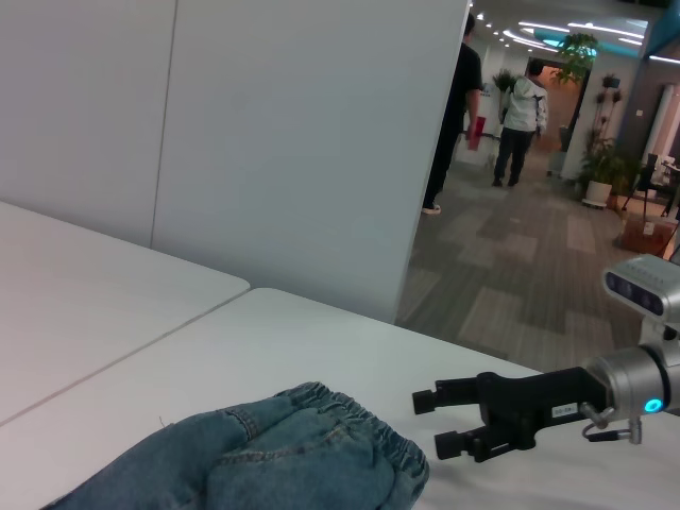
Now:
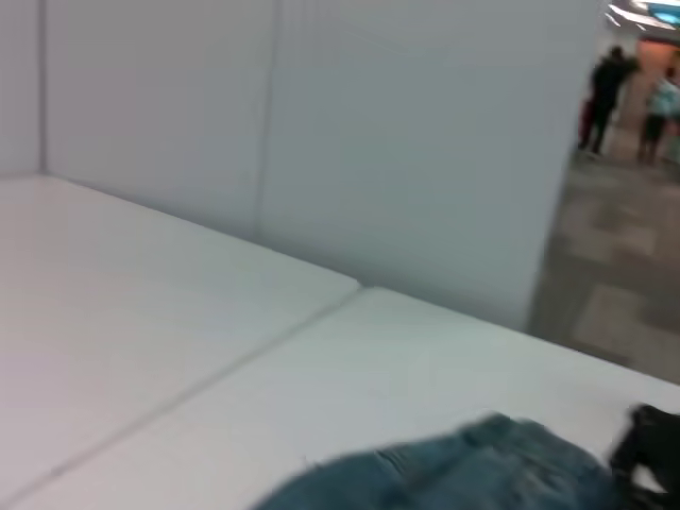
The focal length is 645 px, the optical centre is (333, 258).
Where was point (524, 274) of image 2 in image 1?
[394, 273]
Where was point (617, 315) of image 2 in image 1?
[499, 316]
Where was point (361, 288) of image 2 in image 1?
[251, 288]
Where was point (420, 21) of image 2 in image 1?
[302, 49]
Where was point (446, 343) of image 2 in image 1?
[324, 333]
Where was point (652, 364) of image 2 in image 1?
[528, 360]
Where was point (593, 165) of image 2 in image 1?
[488, 179]
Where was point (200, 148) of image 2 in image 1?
[98, 155]
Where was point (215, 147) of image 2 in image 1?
[113, 154]
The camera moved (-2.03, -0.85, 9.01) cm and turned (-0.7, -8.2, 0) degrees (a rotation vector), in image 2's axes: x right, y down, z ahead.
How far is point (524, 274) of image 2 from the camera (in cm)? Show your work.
Same point in image 1: (394, 273)
Lens distortion: small
With the camera's turn undone = (394, 273) rotated by (0.7, 8.2, 0) degrees = (489, 265)
Parallax in x = 489 - 524 = -35 px
Pixels from centre = 489 - 333 = 156 px
Depth = (focal length · move right - pixels from centre · move ahead) / parallax = (645 · (-2.03) - 156 · 9.01) / (-35) = (-1309.35 - 1405.56) / (-35) = -2714.91 / (-35) = 77.6 cm
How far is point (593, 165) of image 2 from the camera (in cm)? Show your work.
Same point in image 1: (488, 179)
Lens distortion: small
With the camera's turn undone = (488, 179) rotated by (0.7, 8.2, 0) degrees = (590, 167)
Parallax in x = 590 - 593 = -3 px, too small to triangulate
Estimated depth ≈ 562.8 cm
